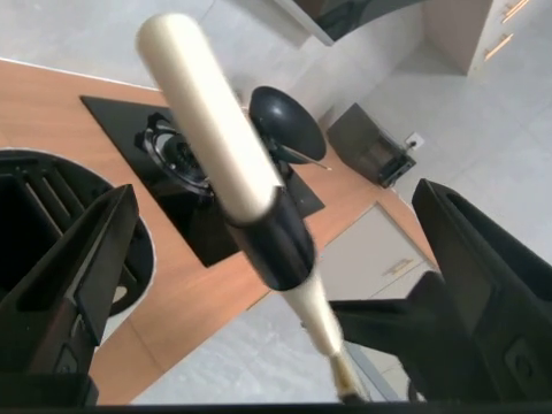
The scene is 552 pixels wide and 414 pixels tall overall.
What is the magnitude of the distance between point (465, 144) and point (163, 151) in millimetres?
1864

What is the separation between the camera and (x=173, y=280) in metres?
0.586

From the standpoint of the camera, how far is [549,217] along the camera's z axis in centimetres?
194.7

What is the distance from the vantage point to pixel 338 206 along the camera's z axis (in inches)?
56.21

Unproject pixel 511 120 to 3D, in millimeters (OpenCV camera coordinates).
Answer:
(1218, -450, 2009)

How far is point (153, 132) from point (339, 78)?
1284 mm

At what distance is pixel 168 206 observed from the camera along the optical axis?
69.7 centimetres

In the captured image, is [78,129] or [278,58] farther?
[278,58]

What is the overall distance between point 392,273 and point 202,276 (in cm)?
131.2

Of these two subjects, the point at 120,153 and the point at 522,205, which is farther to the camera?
the point at 522,205

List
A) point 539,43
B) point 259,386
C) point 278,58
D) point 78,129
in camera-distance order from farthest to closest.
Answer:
1. point 539,43
2. point 259,386
3. point 278,58
4. point 78,129

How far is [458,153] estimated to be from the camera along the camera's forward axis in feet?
6.974

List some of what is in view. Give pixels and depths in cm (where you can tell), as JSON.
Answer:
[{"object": "handle", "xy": [227, 173]}, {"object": "black cooktop", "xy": [170, 145], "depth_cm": 77.6}, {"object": "dark rounded pot lid", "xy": [284, 115], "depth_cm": 115.7}]

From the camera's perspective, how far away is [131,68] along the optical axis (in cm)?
87.8

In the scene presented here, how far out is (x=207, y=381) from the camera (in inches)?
56.41

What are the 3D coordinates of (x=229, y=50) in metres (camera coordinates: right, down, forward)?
(-0.133, -0.445, 1.054)

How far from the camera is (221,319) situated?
610mm

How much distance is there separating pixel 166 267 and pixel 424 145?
6.463ft
